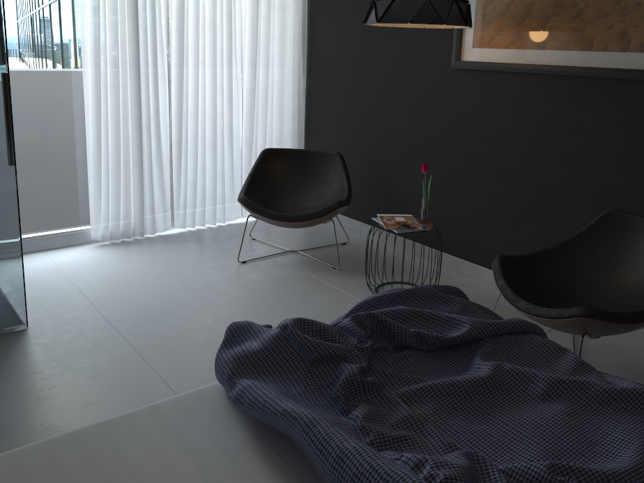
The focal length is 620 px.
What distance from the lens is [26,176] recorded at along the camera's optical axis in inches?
163

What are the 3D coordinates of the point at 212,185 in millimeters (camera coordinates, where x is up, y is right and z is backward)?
(447, -869, -4860)

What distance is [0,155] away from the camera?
2867 millimetres

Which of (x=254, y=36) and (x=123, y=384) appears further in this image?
(x=254, y=36)

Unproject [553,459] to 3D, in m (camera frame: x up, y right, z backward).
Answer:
(-0.51, 0.54, -1.49)

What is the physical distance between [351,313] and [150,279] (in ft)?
6.95

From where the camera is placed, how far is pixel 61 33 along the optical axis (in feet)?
13.1

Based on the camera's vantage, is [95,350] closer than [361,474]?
No

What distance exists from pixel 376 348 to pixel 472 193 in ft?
7.46

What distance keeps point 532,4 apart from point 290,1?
2.15m

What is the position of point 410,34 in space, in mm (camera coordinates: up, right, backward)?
(1417, 610, -4111)

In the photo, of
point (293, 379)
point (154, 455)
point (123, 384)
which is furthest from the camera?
point (123, 384)

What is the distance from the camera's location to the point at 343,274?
404 centimetres

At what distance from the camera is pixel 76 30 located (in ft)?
13.3

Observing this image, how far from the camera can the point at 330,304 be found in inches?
141

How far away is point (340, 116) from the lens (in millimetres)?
4853

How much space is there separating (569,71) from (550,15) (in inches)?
13.4

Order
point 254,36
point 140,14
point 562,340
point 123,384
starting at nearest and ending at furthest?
1. point 123,384
2. point 562,340
3. point 140,14
4. point 254,36

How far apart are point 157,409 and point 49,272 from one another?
2498 mm

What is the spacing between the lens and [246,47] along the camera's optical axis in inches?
187

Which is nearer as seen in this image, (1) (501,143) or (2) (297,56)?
(1) (501,143)

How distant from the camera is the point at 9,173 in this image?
2.91 m

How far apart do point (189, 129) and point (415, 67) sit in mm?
1772
